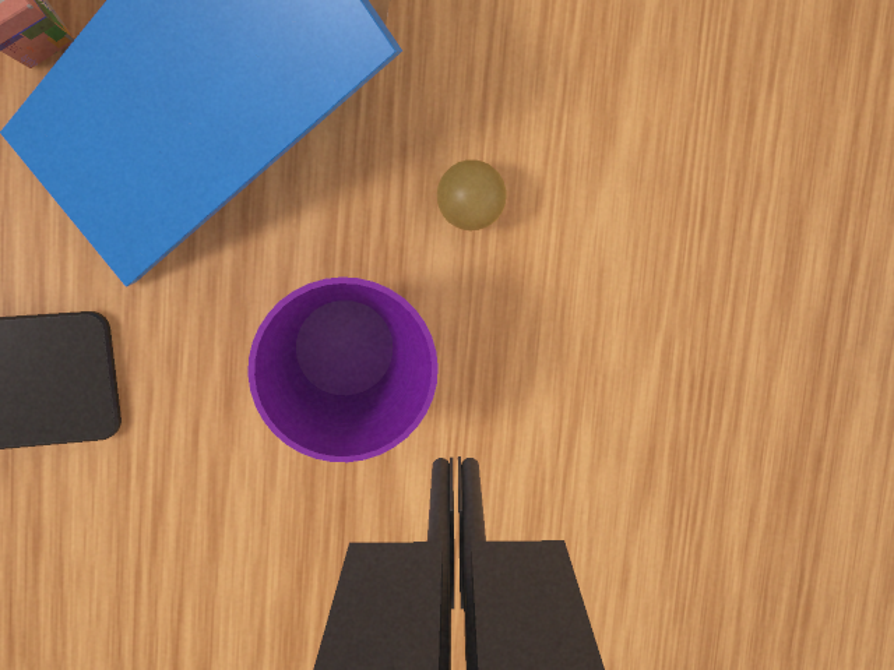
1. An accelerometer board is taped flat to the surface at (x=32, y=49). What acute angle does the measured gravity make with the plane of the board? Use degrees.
0
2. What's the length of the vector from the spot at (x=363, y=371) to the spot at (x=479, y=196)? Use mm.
125
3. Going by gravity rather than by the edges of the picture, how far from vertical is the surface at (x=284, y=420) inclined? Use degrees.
10
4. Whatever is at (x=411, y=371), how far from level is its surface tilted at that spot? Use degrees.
81
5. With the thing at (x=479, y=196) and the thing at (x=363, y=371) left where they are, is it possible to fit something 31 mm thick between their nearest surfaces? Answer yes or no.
yes
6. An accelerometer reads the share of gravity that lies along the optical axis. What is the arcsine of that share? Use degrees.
79
